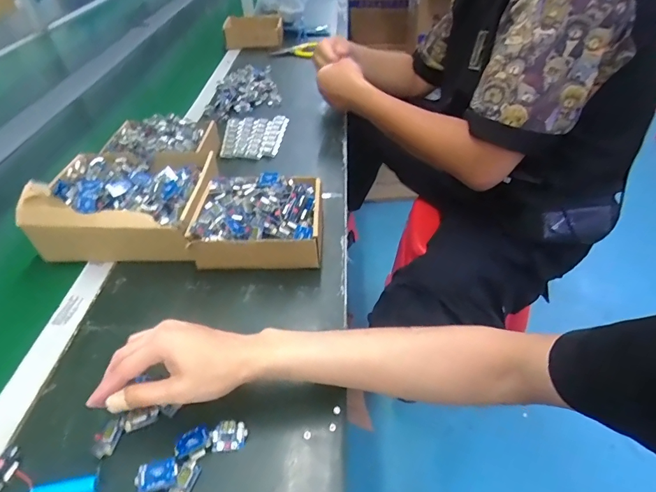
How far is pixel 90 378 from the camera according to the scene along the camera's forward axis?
16.76 inches

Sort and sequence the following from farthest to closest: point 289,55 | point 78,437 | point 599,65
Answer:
point 289,55
point 599,65
point 78,437

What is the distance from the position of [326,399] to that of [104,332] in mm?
263

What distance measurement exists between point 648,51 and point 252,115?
680mm

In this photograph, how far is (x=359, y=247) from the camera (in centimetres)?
161.4

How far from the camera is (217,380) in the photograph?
1.179 feet

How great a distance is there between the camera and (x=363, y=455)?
0.92 meters

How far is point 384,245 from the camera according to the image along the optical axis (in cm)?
170.3

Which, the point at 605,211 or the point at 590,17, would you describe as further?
the point at 605,211

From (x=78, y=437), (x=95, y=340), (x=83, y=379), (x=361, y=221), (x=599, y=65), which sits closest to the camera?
(x=78, y=437)

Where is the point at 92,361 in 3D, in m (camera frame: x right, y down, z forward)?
(-0.247, 0.121, 0.443)

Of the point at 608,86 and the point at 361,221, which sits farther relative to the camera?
the point at 361,221

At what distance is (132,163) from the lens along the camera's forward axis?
2.106ft

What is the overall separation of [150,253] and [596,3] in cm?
66.5

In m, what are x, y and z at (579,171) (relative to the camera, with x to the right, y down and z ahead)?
(0.418, -0.124, 0.703)

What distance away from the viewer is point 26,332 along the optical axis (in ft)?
2.49

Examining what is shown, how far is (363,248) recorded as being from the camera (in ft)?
5.33

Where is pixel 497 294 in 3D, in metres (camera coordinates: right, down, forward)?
(0.303, 0.087, 0.755)

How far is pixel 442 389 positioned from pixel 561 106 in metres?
0.48

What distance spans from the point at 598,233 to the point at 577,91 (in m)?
0.27

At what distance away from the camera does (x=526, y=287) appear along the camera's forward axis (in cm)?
77.0

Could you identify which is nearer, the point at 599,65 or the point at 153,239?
the point at 153,239

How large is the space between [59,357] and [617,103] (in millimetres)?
874
